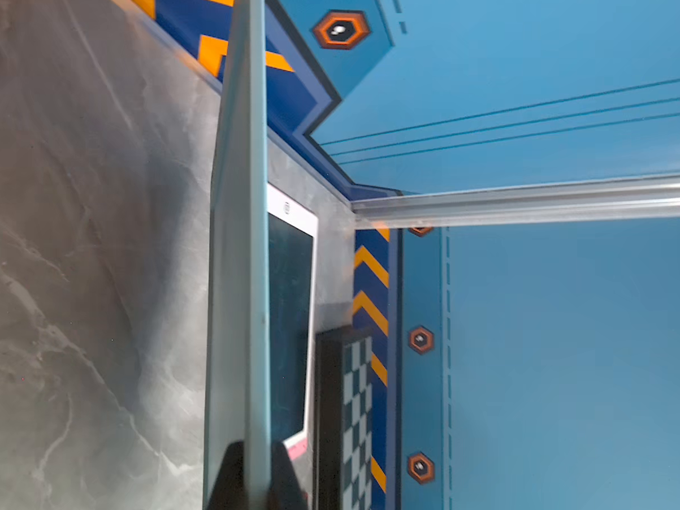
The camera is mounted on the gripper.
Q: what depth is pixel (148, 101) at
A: roughly 24.6 centimeters
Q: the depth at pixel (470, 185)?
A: roughly 67.5 centimeters
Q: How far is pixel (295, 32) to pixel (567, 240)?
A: roughly 55.1 centimeters
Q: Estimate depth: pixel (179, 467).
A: roughly 27.4 centimeters
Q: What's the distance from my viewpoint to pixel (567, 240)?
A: roughly 68.0 centimeters
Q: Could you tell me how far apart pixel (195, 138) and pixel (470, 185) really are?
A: roughly 49.9 centimeters
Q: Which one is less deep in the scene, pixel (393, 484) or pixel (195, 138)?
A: pixel (195, 138)
